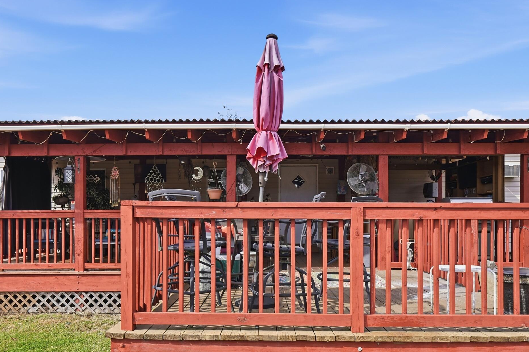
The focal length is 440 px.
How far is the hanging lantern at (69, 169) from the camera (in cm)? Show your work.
Edge pixels: (69, 159), (68, 183)
Real span ≈ 37.2 cm
Apparent span = sqrt((69 - 68)^2 + (183 - 159)^2) = 24 px
Distance from the camera = focal length * real span / apparent span = 440 * 37.2 / 24 = 682.0 cm
